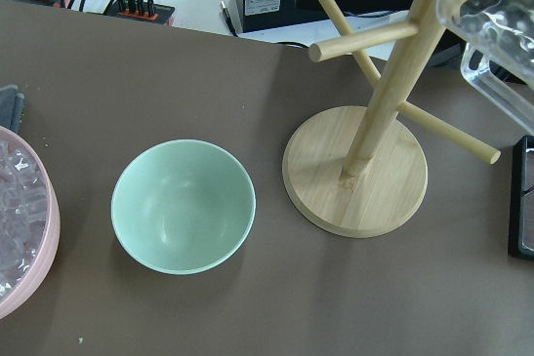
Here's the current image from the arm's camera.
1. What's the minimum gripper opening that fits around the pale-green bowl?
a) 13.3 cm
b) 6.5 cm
a
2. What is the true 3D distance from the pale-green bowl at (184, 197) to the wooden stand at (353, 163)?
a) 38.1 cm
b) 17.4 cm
b
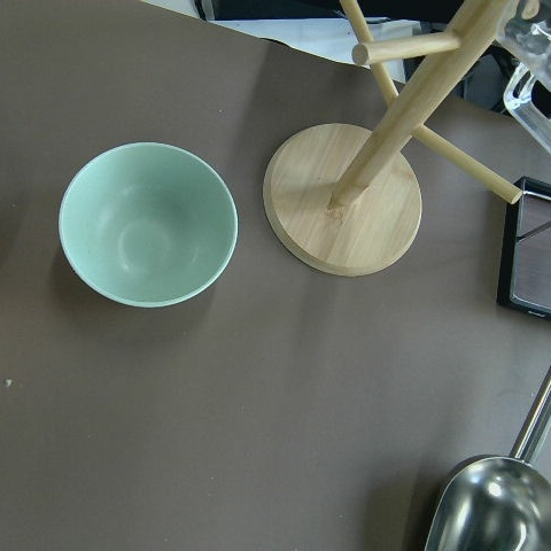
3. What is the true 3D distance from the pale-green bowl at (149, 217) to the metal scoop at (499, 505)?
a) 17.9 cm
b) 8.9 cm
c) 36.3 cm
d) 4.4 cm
c
